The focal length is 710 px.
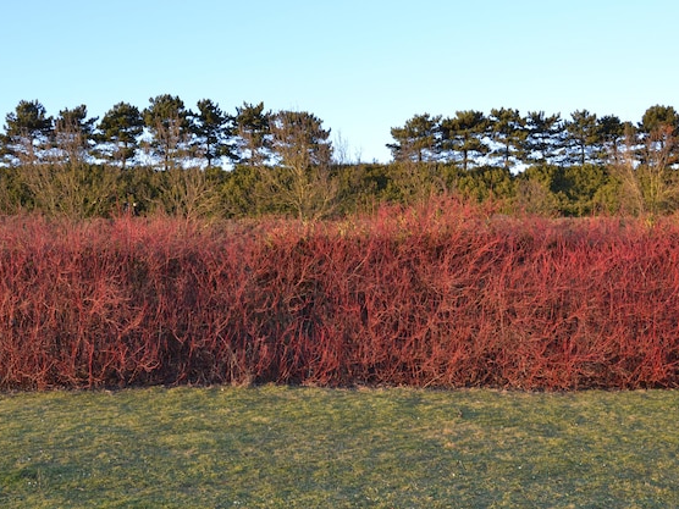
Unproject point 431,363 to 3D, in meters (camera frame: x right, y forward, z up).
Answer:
(0.98, 7.55, -1.15)

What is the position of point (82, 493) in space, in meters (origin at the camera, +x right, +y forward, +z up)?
(-1.44, 4.00, -1.34)

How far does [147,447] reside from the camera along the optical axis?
4.97 meters

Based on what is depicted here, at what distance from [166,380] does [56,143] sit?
14063 mm

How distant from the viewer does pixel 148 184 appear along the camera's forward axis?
64.8 ft

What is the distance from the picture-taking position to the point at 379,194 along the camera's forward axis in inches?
830

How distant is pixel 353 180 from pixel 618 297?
13.6 m

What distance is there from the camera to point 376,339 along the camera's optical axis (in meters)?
7.60

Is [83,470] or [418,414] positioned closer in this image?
[83,470]

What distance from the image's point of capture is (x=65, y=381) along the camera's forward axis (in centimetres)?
736

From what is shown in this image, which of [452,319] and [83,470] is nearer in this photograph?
[83,470]

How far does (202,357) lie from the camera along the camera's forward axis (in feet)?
25.1

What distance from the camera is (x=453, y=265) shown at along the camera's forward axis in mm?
7816

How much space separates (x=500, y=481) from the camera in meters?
4.21

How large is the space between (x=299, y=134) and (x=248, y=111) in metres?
5.15

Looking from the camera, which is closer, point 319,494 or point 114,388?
point 319,494

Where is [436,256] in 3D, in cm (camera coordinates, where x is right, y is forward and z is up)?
(109, 797, -3)

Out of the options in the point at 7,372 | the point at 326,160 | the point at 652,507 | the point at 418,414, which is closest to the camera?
the point at 652,507

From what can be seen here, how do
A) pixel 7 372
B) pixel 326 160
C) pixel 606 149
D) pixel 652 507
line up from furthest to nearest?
1. pixel 606 149
2. pixel 326 160
3. pixel 7 372
4. pixel 652 507

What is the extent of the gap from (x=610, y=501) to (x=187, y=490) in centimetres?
236

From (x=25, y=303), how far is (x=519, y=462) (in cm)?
520

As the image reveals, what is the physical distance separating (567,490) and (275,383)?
399cm

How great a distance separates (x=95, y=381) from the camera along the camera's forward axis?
7326 mm
